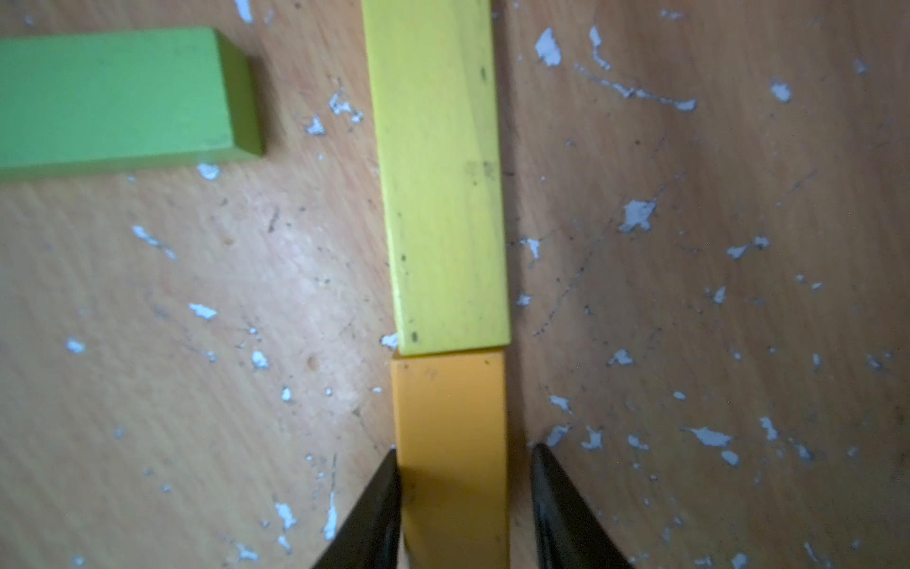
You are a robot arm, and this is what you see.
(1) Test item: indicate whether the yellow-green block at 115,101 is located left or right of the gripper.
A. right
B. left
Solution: B.
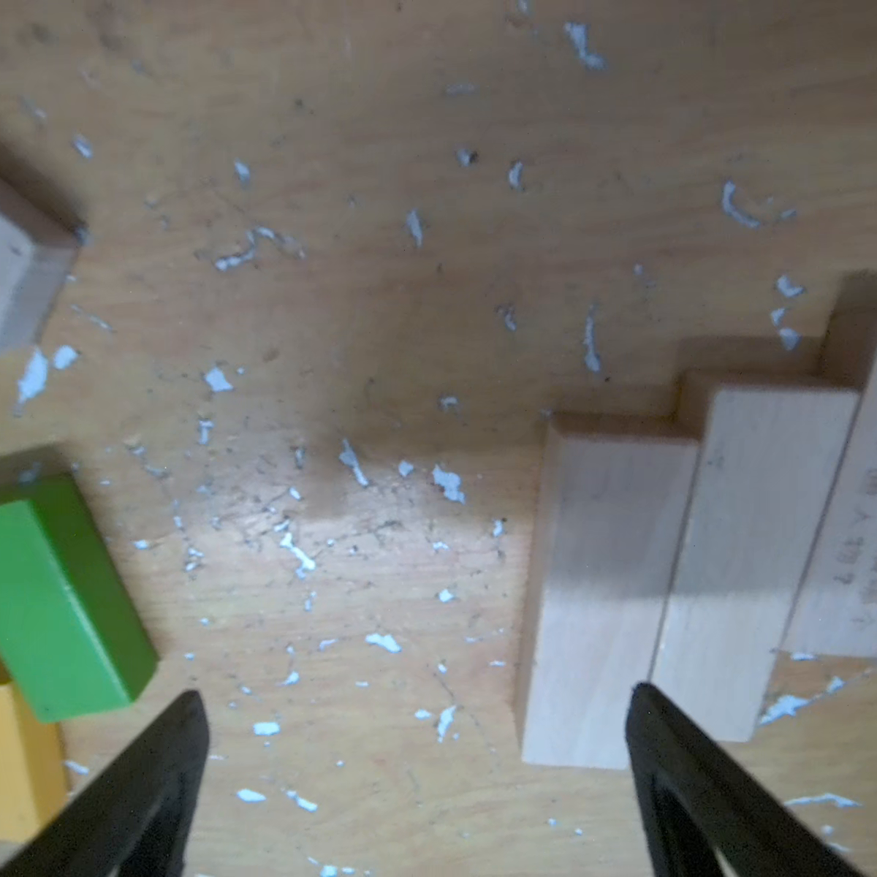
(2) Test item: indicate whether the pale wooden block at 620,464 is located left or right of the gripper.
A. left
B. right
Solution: B.
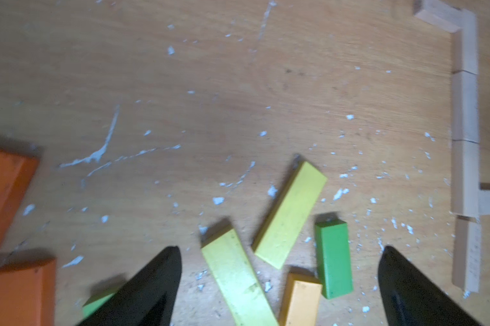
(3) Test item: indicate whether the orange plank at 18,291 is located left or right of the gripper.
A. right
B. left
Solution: B.
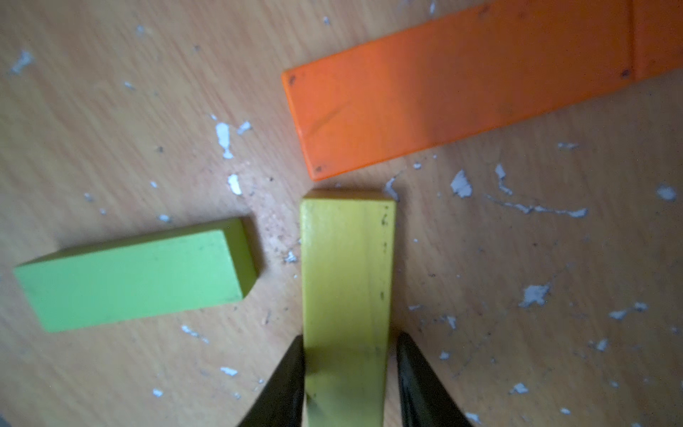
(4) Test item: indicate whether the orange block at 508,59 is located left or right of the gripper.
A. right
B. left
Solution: A.
